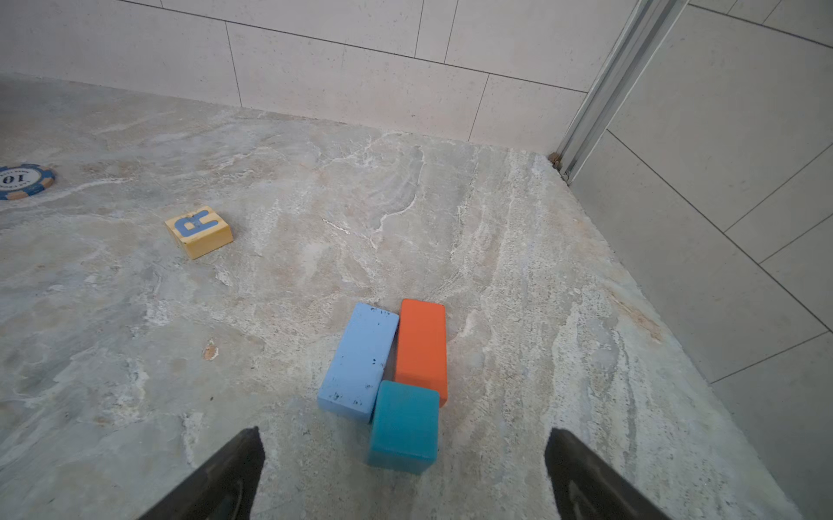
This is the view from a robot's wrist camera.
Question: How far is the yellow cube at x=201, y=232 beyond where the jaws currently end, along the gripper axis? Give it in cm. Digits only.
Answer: 14

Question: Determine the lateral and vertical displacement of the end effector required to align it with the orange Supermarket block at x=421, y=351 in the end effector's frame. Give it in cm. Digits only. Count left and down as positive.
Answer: [-1, +3]

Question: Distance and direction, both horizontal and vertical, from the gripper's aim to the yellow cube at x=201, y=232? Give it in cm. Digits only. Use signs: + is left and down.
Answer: [+14, -2]

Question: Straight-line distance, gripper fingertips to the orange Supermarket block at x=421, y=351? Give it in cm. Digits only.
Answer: 8

